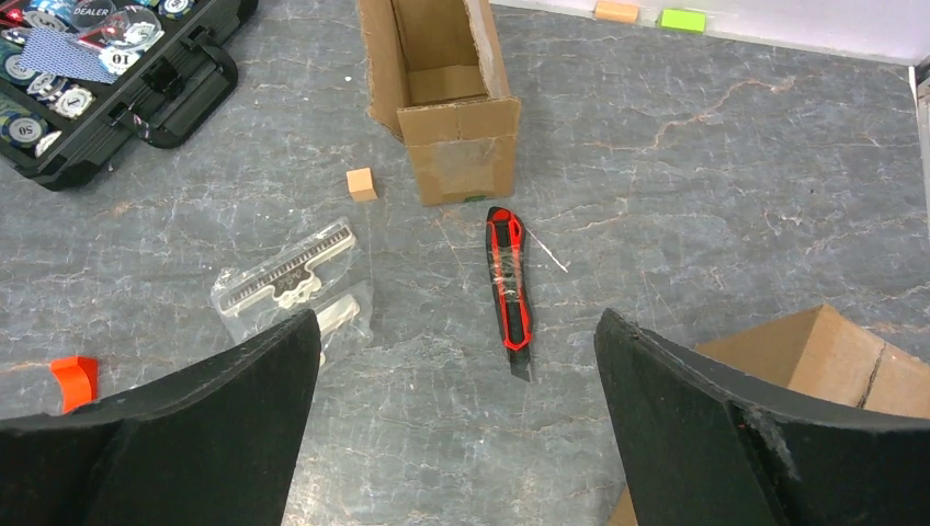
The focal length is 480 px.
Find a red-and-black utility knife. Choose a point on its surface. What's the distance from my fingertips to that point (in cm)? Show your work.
Where the fingertips would meet: pixel (457, 318), depth ≈ 15.0 cm
Red-and-black utility knife: pixel (508, 294), depth ≈ 44.6 cm
Forward = object depth - fingertip depth = 44.6 - 15.0 = 29.6 cm
Right of the fingertips ≈ 4.4 cm
Down from the fingertips ≈ 1.1 cm
Total distance = √(forward² + right² + down²) = √(29.6² + 4.4² + 1.1²) = 29.9 cm
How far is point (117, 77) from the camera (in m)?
0.504
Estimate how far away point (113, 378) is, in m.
0.453
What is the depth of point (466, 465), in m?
0.415
